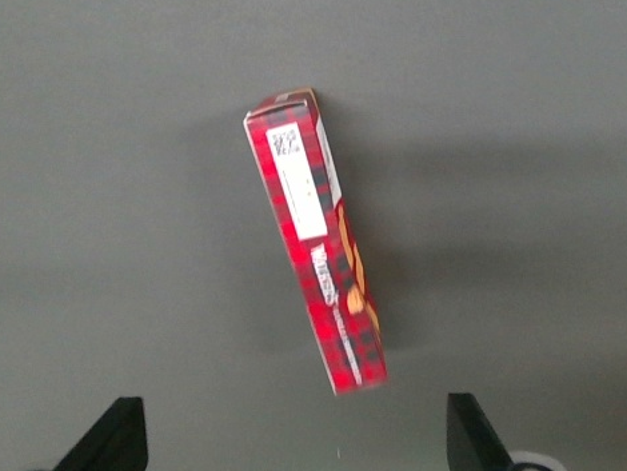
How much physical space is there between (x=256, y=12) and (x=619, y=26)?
26.7cm

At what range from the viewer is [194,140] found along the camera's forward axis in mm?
423

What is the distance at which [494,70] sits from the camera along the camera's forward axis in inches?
15.22

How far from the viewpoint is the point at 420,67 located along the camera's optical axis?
389 mm

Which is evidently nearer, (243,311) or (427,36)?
(427,36)

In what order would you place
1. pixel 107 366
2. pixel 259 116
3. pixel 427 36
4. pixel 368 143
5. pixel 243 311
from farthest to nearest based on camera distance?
pixel 107 366 → pixel 243 311 → pixel 368 143 → pixel 427 36 → pixel 259 116

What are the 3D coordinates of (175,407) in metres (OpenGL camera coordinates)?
(-0.139, -0.174, -0.527)

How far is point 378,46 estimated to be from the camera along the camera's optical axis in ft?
1.27

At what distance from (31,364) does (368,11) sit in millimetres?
455

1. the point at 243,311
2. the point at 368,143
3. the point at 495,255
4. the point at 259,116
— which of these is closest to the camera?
the point at 259,116

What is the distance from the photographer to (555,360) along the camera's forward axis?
48.0 centimetres

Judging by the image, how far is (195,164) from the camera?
43.0cm

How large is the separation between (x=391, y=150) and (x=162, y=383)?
320mm

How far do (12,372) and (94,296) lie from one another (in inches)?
5.19

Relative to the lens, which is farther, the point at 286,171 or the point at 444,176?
the point at 444,176

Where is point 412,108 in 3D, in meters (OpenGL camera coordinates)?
(0.078, 0.099, -0.401)

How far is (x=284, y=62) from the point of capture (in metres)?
0.40

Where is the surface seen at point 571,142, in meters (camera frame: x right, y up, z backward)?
(0.205, 0.074, -0.403)

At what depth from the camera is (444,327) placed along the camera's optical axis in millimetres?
473

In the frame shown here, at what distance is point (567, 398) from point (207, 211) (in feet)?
1.26

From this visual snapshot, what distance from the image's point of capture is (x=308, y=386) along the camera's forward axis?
50.7cm

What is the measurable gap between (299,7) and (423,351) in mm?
318

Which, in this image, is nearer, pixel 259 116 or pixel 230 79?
pixel 259 116
